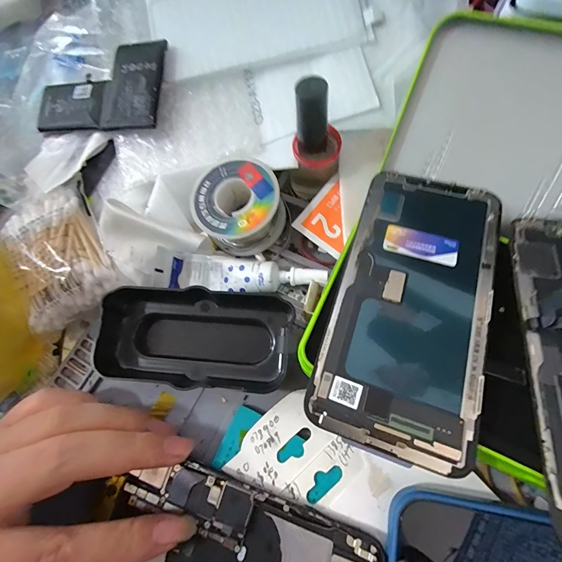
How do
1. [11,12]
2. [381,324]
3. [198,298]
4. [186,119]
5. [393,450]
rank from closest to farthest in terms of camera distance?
1. [393,450]
2. [381,324]
3. [198,298]
4. [186,119]
5. [11,12]

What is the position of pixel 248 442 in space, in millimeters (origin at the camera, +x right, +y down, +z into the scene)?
(-17, 87, 169)

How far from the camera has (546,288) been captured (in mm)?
145

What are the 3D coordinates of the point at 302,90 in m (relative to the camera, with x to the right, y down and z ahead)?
(0.011, -0.098, 0.162)

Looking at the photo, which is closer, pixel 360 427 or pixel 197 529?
pixel 360 427

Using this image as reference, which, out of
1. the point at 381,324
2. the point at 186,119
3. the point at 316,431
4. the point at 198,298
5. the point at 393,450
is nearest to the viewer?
the point at 393,450

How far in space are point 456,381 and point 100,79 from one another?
0.925 ft

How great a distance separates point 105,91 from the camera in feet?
0.701

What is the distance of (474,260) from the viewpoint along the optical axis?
15.5cm

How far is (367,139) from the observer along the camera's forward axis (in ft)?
0.648

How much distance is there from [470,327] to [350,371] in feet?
0.190

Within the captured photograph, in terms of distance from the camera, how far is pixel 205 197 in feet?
0.627

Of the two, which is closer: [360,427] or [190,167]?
[360,427]

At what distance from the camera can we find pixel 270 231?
0.208 meters

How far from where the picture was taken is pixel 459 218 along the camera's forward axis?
16.6 cm

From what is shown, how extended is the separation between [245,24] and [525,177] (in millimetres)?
195

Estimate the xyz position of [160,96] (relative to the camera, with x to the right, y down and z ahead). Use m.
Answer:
(-0.079, -0.121, 0.206)

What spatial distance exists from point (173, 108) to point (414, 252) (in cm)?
17.8

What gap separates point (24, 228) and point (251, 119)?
16.0 centimetres

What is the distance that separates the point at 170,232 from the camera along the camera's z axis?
0.198m

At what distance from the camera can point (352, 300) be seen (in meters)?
0.152

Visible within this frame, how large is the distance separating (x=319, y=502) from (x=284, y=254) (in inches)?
5.48
